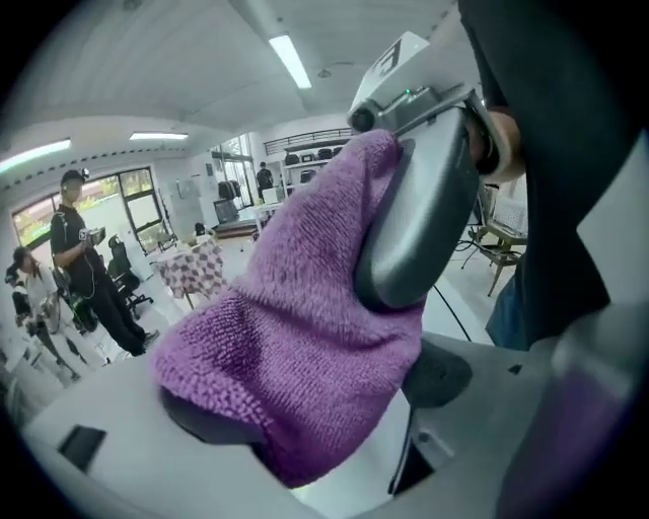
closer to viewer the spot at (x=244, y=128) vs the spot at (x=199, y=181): spot at (x=244, y=128)
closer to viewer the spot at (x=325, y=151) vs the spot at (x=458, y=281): spot at (x=458, y=281)
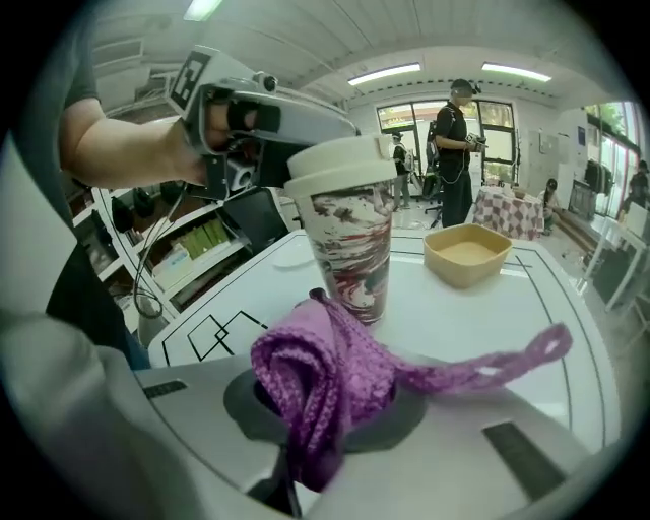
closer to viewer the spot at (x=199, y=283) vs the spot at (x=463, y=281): spot at (x=463, y=281)
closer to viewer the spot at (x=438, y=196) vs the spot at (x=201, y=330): spot at (x=201, y=330)
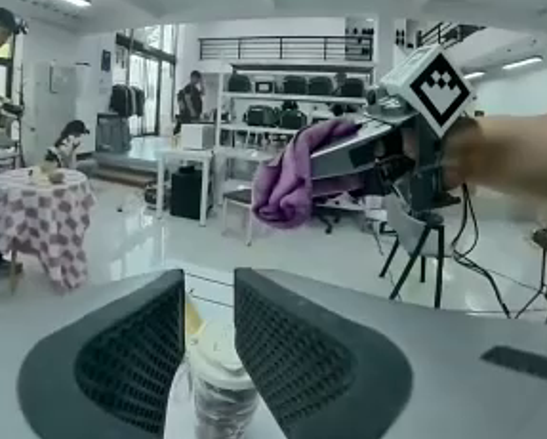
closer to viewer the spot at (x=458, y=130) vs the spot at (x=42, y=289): spot at (x=458, y=130)
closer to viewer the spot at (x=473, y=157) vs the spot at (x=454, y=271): spot at (x=473, y=157)
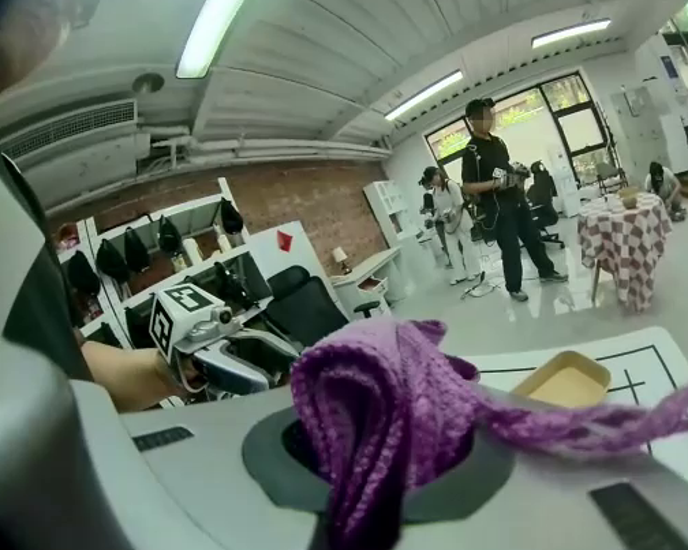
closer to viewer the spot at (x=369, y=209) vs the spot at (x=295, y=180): spot at (x=295, y=180)
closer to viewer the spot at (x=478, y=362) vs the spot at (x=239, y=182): spot at (x=478, y=362)
